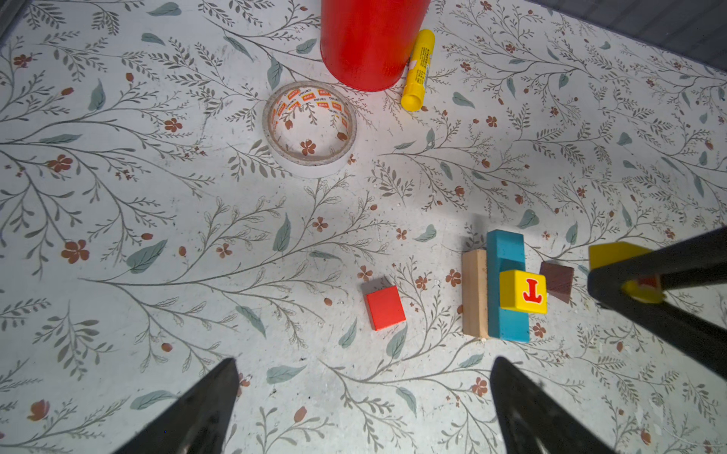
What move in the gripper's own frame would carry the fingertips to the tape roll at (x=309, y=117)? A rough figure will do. 56 millimeters to the left, 63 millimeters up and 238 millimeters forward.
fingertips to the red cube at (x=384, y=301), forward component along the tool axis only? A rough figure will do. ~116 millimeters.
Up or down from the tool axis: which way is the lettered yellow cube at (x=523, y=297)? Down.
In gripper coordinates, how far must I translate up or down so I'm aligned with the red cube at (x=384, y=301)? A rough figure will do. 71 millimeters down.
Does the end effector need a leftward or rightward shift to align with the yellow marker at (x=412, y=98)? Right.
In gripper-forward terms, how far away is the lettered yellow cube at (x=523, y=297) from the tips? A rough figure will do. ~95 millimeters.
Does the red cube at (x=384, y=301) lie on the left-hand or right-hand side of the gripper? Right.
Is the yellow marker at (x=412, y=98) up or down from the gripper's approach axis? Up.
